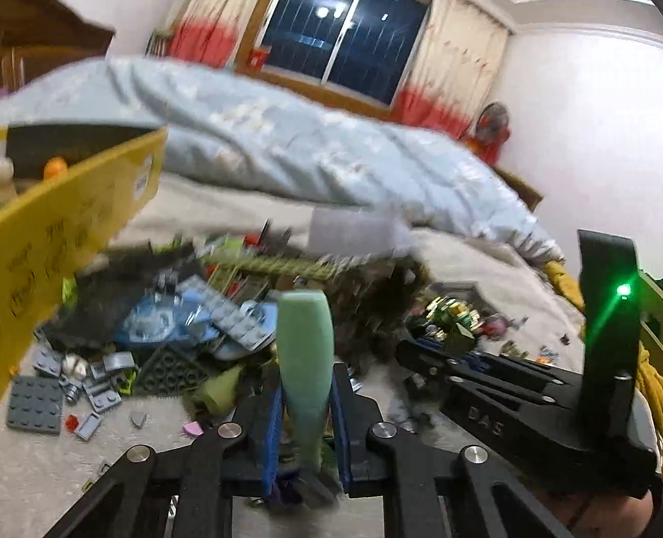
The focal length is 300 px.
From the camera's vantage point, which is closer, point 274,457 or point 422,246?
point 274,457

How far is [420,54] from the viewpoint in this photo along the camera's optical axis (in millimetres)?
2147

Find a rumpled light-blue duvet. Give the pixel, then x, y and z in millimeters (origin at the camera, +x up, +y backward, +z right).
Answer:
(308, 138), at (257, -554, -41)

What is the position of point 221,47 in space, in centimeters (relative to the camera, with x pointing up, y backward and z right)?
(175.3, -175.4, -79.8)

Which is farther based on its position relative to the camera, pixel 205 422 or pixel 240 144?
pixel 240 144

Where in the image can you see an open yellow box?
(40, 261)

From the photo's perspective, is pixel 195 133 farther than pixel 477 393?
Yes

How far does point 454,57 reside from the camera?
2.18m

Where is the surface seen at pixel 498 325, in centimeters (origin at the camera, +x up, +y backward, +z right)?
(-6.3, -31.9, 20.3)

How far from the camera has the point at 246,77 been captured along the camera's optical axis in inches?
79.80

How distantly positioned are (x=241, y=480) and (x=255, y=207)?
1.244 feet

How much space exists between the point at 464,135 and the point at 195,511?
3.21 meters

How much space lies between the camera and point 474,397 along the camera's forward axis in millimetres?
114

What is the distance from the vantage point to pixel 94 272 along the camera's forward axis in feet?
0.50

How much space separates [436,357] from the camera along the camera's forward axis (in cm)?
17.4

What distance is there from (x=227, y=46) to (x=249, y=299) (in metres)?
2.52

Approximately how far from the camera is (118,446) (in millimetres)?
92

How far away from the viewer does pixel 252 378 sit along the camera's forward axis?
0.15 m

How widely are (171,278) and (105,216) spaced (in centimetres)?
11.5
